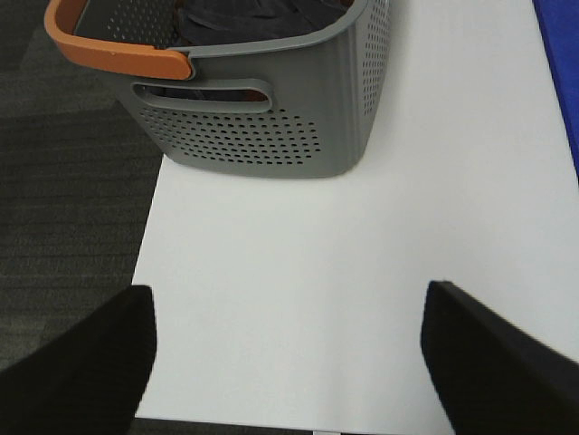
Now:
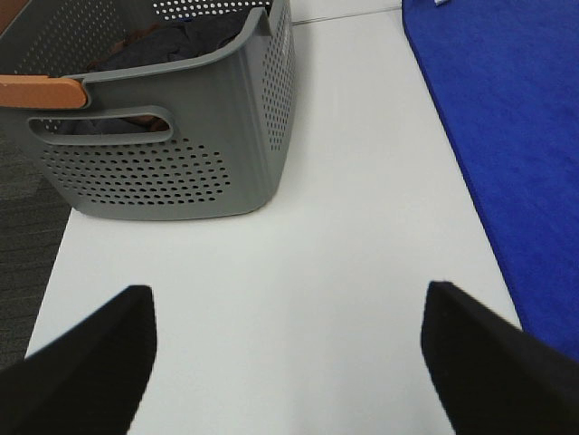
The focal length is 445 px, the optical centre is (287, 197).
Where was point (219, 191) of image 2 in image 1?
[308, 156]
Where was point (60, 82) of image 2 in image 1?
[166, 54]
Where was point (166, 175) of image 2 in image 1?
[259, 139]
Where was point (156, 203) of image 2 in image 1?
[245, 162]
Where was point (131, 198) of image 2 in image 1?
[222, 155]
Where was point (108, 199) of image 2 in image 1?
[200, 154]
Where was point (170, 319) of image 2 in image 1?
[257, 276]
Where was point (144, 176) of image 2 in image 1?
[237, 138]
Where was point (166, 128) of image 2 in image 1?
[265, 99]
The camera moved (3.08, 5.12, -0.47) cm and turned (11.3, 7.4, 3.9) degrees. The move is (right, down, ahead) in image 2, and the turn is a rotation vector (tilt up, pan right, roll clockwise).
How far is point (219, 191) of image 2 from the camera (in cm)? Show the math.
Match in image 1: (308, 156)
Lens distortion: small
Without the rotation = (308, 156) rotated by (-11.3, -7.4, -3.9) degrees = (250, 245)
Parallax in y = 245 - 191 = 54 px
Pixels from centre = 245 - 197 = 48 px
Depth = (focal length * move down - pixels from centre * move ahead) / parallax = (445 * 5.12 - 48 * (-0.47)) / 54 = (2278.4 - (-22.56)) / 54 = 2300.96 / 54 = 42.6 cm
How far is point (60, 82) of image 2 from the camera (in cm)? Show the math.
Match in image 1: (166, 54)
Lens distortion: small
Without the rotation = (166, 54) rotated by (-11.3, -7.4, -3.9) degrees = (101, 152)
Parallax in y = 152 - 82 = 70 px
Pixels from centre = 152 - 197 = -45 px
Depth = (focal length * move down - pixels from centre * move ahead) / parallax = (445 * 5.12 - (-45) * (-0.47)) / 70 = (2278.4 - 21.15) / 70 = 2257.25 / 70 = 32.2 cm
